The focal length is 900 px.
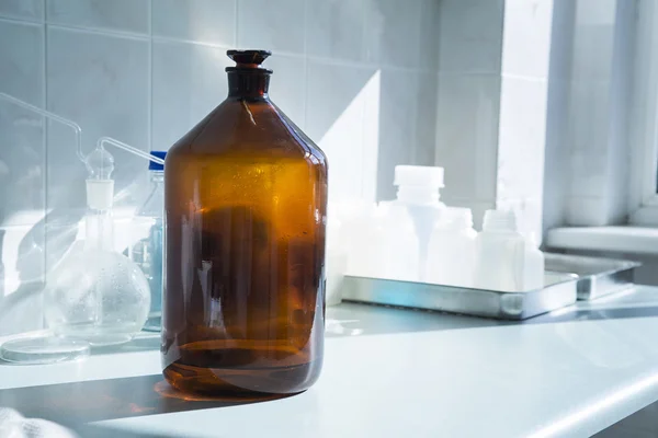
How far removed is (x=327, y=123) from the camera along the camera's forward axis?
151 centimetres

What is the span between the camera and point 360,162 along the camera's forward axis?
5.27 ft

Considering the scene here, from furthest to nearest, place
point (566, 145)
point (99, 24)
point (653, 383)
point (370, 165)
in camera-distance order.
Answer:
point (566, 145) > point (370, 165) > point (99, 24) > point (653, 383)

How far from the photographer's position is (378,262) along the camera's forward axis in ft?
4.53

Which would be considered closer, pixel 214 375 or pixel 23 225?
pixel 214 375

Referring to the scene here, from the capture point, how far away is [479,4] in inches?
70.7

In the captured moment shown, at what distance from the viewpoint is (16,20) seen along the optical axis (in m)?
1.01

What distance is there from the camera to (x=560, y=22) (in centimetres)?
200

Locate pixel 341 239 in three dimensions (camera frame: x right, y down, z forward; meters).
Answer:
(0.02, 0.03, 1.38)

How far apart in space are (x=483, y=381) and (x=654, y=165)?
148cm

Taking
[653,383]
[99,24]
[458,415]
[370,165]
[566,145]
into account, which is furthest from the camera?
[566,145]

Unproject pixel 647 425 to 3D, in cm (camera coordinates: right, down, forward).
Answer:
(39, 25, 110)

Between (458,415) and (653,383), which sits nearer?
(458,415)

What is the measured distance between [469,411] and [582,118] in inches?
56.2

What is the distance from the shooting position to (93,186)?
3.30 ft

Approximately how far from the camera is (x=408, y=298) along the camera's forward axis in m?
1.31

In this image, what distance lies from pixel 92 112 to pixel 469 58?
0.93 metres

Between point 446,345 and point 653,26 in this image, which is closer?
point 446,345

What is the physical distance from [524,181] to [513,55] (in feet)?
0.87

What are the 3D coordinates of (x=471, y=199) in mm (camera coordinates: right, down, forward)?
(290, -39, 1837)

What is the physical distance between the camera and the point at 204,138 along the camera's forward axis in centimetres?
81

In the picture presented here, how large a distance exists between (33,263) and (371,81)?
76 centimetres

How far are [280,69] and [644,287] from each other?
0.76 m
